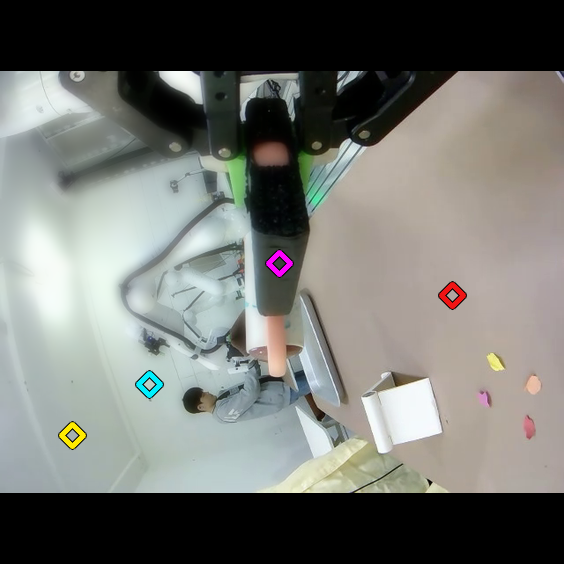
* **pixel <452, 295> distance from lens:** 0.3 m
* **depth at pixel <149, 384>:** 3.9 m
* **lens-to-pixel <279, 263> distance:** 0.1 m
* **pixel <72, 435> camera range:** 2.3 m
